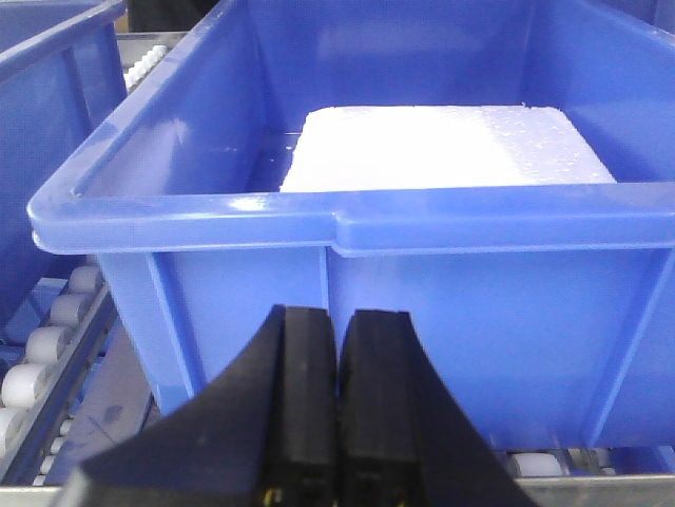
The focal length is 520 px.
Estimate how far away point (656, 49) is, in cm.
35.2
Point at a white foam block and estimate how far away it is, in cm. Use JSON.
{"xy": [443, 149], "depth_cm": 42.5}
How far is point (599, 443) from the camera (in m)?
0.276
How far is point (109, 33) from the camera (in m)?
0.549
